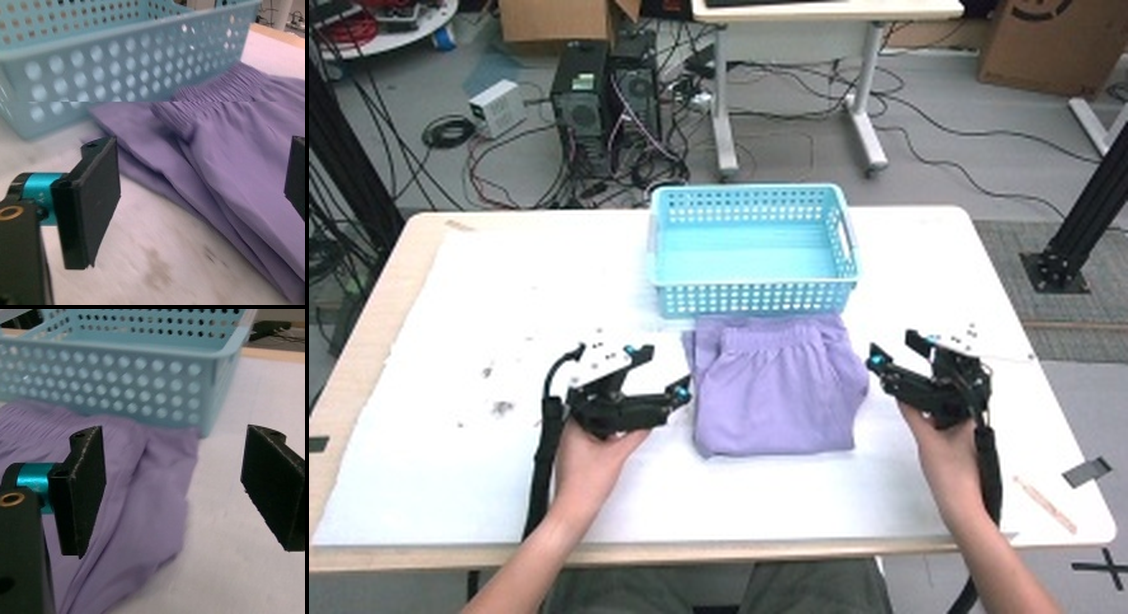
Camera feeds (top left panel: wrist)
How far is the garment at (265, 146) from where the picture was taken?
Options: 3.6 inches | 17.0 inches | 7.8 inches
7.8 inches
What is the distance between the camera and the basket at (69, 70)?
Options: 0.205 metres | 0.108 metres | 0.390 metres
0.205 metres
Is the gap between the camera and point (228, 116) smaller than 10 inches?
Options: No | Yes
Yes
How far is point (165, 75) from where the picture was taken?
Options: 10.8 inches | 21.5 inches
10.8 inches
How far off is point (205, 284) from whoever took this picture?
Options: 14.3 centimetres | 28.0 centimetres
14.3 centimetres
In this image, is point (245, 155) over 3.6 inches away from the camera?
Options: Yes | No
Yes
